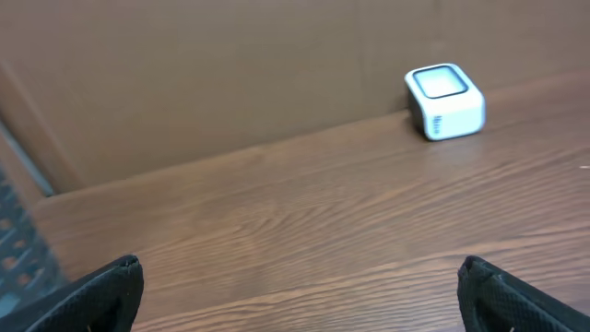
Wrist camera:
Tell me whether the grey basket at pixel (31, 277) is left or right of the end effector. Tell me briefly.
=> Hmm, left.
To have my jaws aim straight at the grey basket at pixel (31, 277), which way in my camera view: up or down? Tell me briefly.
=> Down, in its own frame.
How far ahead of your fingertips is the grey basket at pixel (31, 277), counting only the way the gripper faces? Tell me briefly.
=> Approx. 110 mm.
